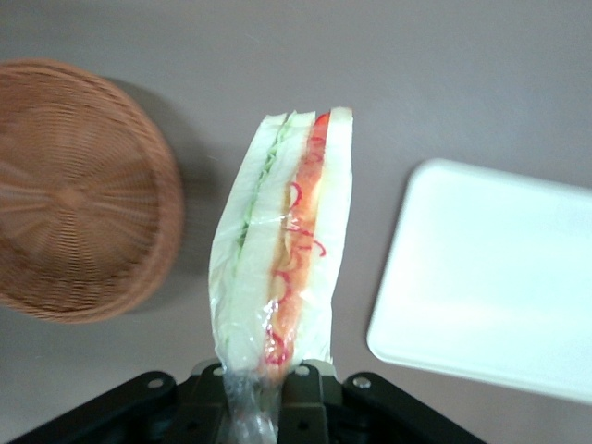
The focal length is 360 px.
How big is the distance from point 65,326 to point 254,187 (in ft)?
1.58

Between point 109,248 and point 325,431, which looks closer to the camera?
point 325,431

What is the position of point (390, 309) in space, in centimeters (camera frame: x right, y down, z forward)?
(11.8, 10.6, 46.0)

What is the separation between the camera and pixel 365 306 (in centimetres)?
46.2

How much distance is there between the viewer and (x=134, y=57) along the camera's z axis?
1.318 ft

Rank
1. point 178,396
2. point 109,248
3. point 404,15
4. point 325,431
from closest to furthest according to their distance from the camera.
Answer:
point 325,431, point 178,396, point 404,15, point 109,248

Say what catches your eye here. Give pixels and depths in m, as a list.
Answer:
- wrapped sandwich (282, 246): 0.128 m

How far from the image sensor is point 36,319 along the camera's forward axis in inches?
19.16

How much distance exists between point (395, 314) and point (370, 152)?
0.683ft

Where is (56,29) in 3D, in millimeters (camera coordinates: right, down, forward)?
(-269, -220, 398)

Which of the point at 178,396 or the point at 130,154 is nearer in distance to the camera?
the point at 178,396

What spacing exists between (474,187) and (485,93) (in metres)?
0.10

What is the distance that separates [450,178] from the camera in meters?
0.42

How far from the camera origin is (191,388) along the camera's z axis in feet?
0.37

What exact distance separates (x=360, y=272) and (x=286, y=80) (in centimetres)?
24.4

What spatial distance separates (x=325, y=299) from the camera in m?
0.13

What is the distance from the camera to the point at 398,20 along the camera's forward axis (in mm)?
383

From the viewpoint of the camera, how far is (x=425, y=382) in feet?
1.59
